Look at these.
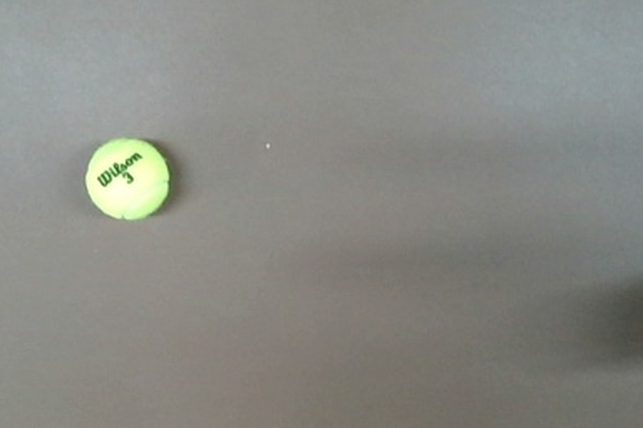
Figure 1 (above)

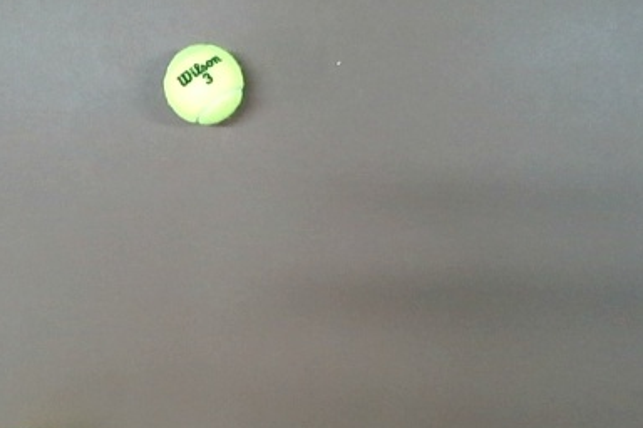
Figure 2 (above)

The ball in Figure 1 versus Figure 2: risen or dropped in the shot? dropped
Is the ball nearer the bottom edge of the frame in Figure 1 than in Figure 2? yes
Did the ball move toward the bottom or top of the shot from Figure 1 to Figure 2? top
